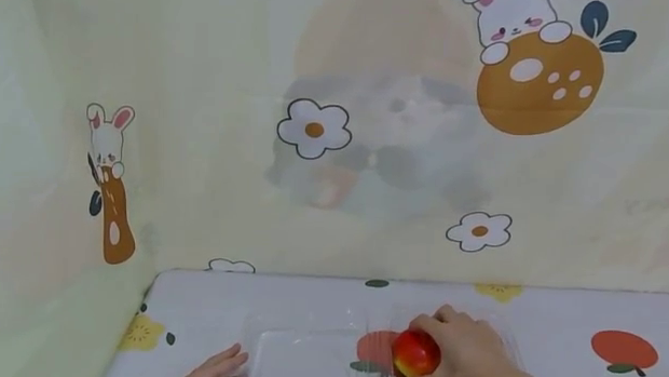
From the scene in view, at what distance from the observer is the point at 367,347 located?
0.682 metres

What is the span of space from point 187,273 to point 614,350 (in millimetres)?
629

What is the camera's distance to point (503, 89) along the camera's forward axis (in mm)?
590

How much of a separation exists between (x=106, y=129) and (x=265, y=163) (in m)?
0.191

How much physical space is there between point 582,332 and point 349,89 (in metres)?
0.504

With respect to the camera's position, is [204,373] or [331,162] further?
[331,162]

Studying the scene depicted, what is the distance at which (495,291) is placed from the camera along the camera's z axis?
0.818 meters

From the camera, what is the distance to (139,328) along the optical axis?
718 mm

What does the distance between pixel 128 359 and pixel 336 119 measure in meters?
0.433

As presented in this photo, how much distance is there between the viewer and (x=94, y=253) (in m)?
0.567

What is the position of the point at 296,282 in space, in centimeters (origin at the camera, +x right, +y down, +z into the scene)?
(-5.8, 16.1, 81.4)

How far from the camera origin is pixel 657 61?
0.571 m

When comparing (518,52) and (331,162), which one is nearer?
(518,52)

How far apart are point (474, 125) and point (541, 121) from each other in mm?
75

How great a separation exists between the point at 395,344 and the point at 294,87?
365 mm

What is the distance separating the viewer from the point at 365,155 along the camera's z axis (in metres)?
0.668

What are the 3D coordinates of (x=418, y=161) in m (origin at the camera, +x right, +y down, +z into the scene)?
(0.106, -0.037, 0.670)

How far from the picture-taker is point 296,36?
0.567 meters

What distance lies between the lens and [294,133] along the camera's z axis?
2.115 ft

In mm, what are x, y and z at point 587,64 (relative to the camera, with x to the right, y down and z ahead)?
(266, -145, 564)
